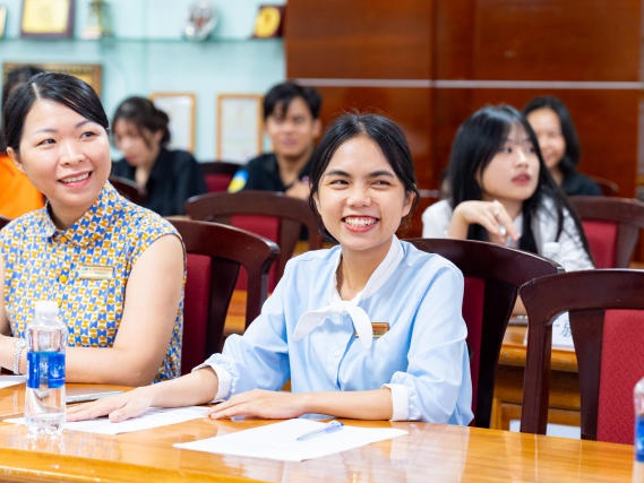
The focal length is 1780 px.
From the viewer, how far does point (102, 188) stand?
12.7 ft

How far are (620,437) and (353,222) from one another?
0.65 meters

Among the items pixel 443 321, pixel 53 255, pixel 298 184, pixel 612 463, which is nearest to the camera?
pixel 612 463

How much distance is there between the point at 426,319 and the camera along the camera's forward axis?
328 cm

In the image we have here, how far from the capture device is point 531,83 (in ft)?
28.9

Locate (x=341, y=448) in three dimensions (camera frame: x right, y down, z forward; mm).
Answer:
(30, 318, 2740)

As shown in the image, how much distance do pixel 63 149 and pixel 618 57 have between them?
5129 mm

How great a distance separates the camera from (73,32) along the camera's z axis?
1028 centimetres

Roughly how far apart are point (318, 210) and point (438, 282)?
40cm

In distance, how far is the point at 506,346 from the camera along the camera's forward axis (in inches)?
162

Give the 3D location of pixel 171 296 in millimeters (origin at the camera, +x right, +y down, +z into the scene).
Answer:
(-316, 117, 3748)

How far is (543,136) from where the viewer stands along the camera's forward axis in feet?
25.4

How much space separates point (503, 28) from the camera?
29.1 feet

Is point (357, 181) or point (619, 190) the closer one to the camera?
point (357, 181)

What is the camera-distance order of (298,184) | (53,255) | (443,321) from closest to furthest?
(443,321), (53,255), (298,184)

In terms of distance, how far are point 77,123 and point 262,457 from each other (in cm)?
138

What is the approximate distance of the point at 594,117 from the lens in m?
8.58

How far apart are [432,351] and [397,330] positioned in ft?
0.48

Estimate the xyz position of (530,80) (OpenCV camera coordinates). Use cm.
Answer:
(103, -80, 881)

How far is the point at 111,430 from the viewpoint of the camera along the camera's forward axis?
290 cm

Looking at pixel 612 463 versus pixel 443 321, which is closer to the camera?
pixel 612 463

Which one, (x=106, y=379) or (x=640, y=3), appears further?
(x=640, y=3)

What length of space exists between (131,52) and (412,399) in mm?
7320
